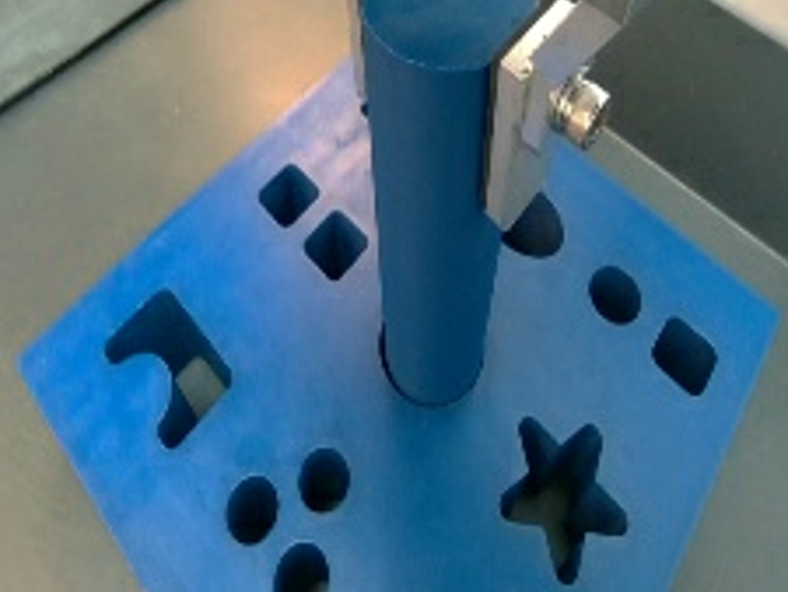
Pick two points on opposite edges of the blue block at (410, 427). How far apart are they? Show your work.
Real size ≈ 24.4 cm
Opposite edges: (88, 294), (683, 541)
Size in the image = √((683 - 88)² + (541 - 294)²) = 644 px
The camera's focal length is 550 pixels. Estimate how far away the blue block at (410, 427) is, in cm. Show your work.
Depth = focal length · real size / size in the image = 550 · 24.4 / 644 = 20.8 cm
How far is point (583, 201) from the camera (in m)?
0.258
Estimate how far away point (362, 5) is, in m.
0.118
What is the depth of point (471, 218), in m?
0.139
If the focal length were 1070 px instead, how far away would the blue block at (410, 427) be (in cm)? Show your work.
Depth = focal length · real size / size in the image = 1070 · 24.4 / 644 = 40.5 cm
